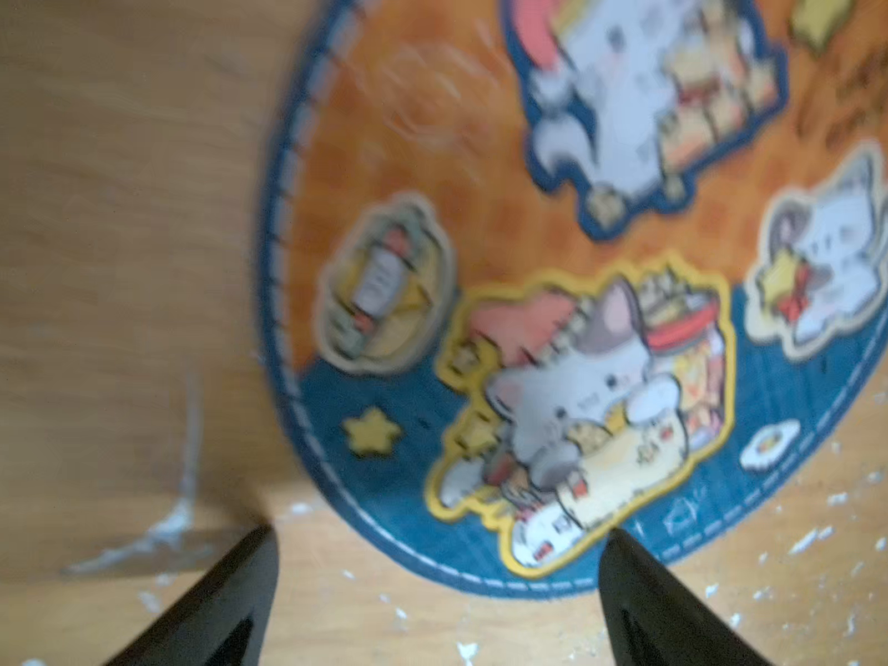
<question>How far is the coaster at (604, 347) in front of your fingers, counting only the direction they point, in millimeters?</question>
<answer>approx. 22 mm</answer>
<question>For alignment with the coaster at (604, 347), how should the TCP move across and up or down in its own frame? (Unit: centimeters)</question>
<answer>right by 5 cm / up by 4 cm</answer>
